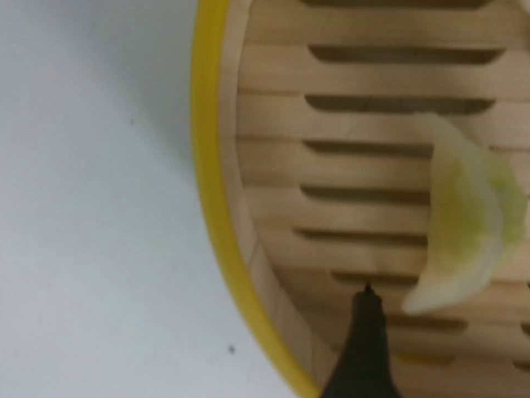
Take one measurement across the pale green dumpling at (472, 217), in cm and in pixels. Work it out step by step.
Actual span ≈ 2.8 cm
Edge pixels: (430, 214), (524, 221)
Apparent span = √((524 − 430)² + (221 − 214)²) = 94 px
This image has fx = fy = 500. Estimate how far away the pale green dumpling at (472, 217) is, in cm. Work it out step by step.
Distance = focal length × actual span / apparent span = 500 × 2.8 / 94 = 14.9 cm
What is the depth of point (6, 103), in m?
0.178
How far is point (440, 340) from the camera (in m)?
0.160
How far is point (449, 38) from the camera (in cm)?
13.9
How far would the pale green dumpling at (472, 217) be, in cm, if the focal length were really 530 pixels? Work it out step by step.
Distance = focal length × actual span / apparent span = 530 × 2.8 / 94 = 15.8 cm
